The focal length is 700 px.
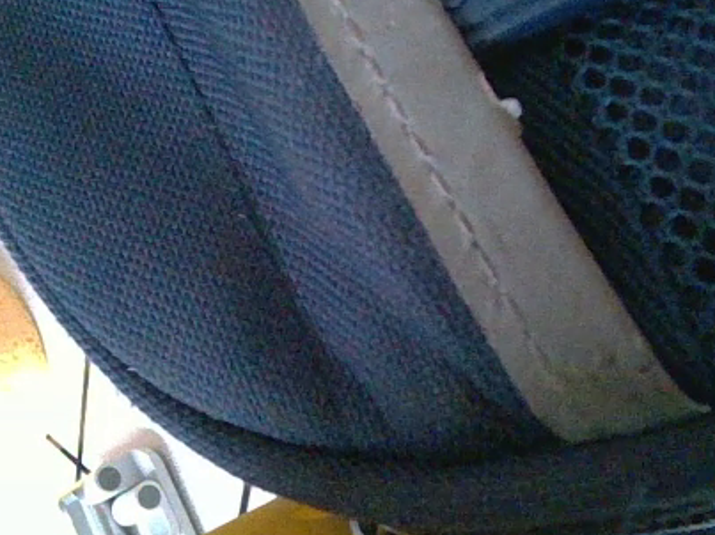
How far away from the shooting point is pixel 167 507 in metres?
0.266

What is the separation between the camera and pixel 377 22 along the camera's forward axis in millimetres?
62

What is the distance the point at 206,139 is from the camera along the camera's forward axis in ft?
0.244

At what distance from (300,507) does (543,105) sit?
0.167 feet

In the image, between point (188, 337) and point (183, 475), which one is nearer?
point (188, 337)

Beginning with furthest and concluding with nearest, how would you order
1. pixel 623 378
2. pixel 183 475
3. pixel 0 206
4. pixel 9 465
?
pixel 9 465 → pixel 183 475 → pixel 0 206 → pixel 623 378

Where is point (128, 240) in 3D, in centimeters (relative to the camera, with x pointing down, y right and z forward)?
(-0.3, -2.5, 7.5)

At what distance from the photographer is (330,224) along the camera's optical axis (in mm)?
66

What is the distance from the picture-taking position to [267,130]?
69 millimetres

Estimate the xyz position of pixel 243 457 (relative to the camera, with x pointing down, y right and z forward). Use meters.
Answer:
(0.018, -0.011, 0.068)

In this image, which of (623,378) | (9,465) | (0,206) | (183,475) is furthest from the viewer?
(9,465)

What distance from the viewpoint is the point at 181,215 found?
74 mm

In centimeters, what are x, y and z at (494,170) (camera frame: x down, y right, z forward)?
(-0.8, 1.2, 6.0)

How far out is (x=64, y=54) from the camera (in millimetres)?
81

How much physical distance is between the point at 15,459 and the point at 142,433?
3.46 inches

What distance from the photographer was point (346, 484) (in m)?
0.063

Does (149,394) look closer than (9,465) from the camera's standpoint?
Yes

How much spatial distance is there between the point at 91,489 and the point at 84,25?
9.09 inches

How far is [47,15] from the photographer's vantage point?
83 mm

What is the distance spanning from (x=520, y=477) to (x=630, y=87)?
34 mm

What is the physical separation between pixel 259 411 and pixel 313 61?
0.034 meters

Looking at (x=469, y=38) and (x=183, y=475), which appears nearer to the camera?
(x=469, y=38)
